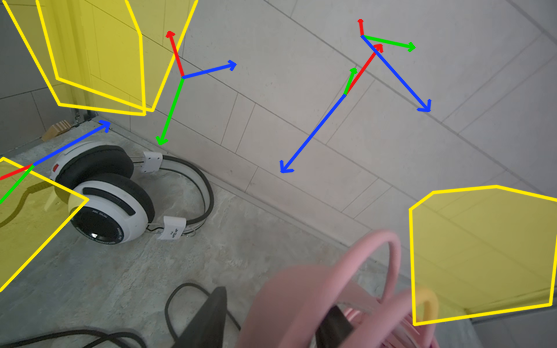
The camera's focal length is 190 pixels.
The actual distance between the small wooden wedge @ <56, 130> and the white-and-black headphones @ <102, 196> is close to 25.6 cm.
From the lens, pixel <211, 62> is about 34.8 cm away.
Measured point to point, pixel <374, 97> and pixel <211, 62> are 29.0 cm apart.
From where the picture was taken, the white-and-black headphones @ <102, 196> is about 24.7 cm away.
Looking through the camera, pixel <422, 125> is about 33.7 cm away.
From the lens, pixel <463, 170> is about 36.8 cm away.
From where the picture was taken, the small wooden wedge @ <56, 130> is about 37.1 cm away.
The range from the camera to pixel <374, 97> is 32.8 cm.
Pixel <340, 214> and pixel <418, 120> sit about 25.2 cm from each other.
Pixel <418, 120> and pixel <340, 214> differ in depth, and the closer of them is pixel <418, 120>.
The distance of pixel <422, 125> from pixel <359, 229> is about 27.6 cm.
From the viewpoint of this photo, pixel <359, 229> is 51.6 cm away.
